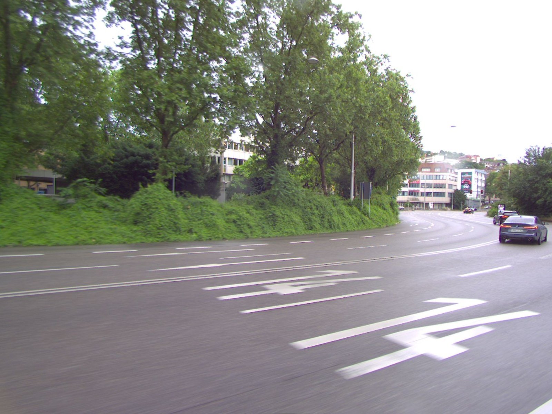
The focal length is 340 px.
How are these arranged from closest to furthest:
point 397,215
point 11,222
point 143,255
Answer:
point 143,255 → point 11,222 → point 397,215

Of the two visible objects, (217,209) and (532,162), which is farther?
(532,162)

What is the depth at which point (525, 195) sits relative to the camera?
53.2 meters

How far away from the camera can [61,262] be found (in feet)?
31.5

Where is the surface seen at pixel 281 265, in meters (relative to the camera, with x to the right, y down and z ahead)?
(0.14, 1.49, 9.04)

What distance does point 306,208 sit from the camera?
994 inches

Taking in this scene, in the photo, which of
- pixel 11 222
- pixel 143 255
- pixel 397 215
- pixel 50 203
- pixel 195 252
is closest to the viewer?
pixel 143 255

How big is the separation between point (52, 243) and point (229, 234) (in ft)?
27.7

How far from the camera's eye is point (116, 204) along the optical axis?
19642 mm

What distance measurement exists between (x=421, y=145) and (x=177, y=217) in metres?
45.3

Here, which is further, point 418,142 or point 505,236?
point 418,142

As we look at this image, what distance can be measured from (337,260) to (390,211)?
30.4m

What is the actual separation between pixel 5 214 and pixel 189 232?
323 inches

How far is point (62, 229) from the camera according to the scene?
53.7 ft

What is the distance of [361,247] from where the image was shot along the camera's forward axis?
13896mm

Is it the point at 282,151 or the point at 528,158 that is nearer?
the point at 282,151

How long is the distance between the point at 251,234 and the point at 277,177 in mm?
4586

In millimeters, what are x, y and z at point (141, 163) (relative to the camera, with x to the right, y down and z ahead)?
(-12047, -3821, 31192)

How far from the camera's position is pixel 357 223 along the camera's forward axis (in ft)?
97.6

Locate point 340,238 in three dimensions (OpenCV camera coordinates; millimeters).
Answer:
(3608, 1677, 18694)

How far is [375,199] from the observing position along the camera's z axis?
38909 mm

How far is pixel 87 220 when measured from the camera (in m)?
17.0

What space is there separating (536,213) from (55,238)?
65.1 meters
